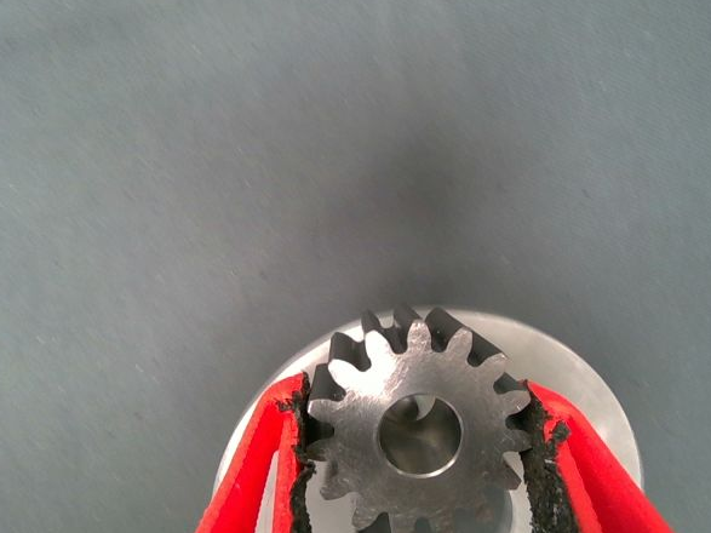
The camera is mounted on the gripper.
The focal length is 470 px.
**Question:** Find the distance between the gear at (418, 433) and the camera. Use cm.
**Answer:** 9.0cm

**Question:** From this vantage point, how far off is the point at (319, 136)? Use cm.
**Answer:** 12.9cm

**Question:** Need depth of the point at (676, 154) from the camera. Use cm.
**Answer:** 13.5cm

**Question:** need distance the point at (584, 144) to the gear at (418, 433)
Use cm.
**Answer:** 9.6cm

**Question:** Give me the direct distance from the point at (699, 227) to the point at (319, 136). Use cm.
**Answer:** 11.6cm

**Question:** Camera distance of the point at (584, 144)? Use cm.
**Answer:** 13.4cm

